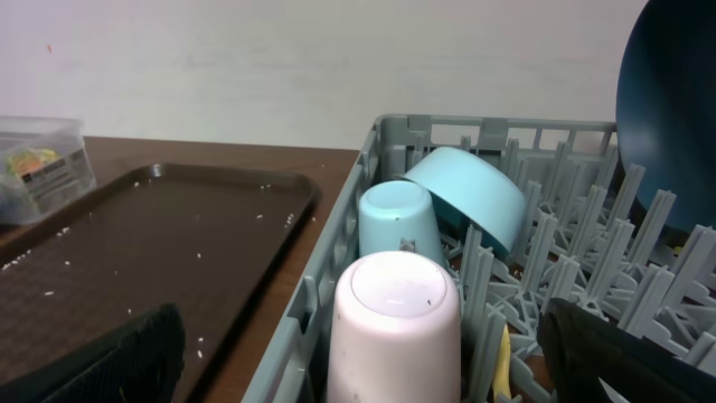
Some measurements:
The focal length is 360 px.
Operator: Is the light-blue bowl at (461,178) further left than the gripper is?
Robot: no
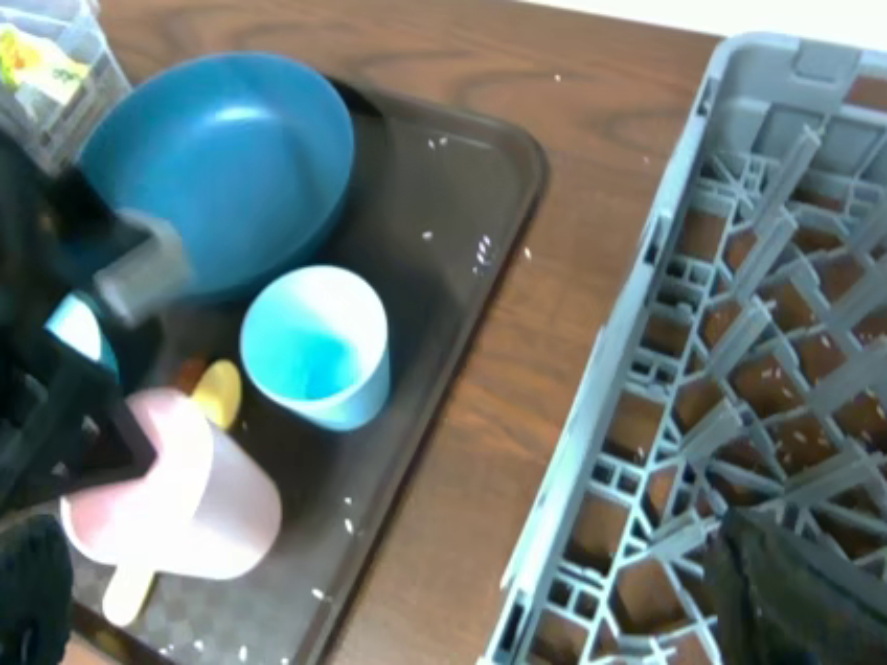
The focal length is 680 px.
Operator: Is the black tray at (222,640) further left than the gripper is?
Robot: yes
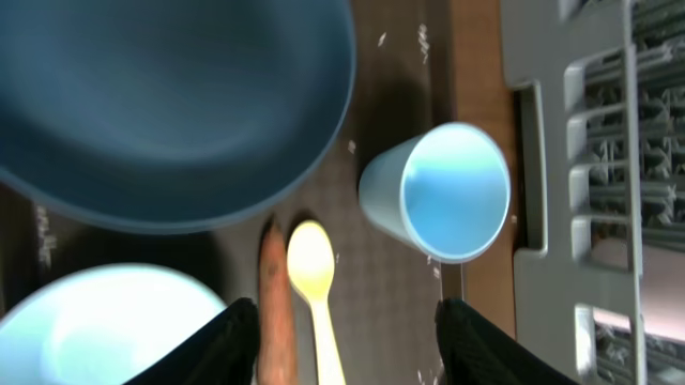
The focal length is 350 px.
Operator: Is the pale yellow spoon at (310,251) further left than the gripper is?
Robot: yes
